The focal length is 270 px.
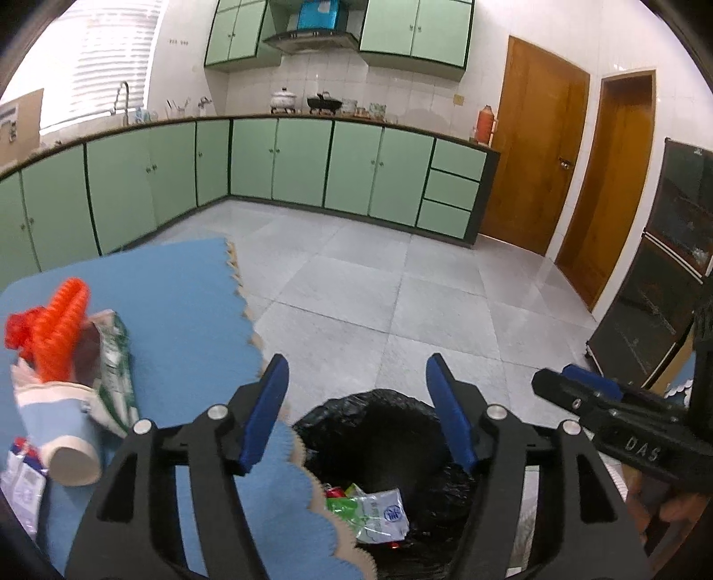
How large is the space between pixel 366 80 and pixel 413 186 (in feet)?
3.886

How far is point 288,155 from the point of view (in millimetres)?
1921

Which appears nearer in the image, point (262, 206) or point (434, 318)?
point (434, 318)

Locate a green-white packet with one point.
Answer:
[113, 370]

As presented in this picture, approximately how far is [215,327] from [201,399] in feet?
0.264

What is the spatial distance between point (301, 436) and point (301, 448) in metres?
0.238

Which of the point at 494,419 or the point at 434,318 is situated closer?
the point at 494,419

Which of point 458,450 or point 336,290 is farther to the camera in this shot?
point 336,290

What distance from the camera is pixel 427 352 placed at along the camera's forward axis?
0.997 metres

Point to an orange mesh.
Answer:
(53, 330)

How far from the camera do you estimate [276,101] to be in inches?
73.15

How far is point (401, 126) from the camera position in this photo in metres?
1.634

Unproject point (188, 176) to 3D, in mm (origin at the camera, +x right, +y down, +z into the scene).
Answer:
(-1278, -869, 1619)

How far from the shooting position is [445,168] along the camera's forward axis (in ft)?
5.617

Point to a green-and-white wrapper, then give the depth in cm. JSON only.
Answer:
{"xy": [379, 512], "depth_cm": 40.8}

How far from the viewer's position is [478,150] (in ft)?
5.178

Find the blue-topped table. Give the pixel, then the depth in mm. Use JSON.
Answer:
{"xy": [186, 304], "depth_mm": 254}

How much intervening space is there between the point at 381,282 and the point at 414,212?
839 millimetres

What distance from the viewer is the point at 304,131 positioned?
5.870ft

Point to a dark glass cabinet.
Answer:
(664,276)

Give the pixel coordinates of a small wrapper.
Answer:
[20,481]

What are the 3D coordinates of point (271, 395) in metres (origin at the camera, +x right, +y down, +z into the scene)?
(-0.033, 0.039, 0.095)

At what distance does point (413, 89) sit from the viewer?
6.156 feet
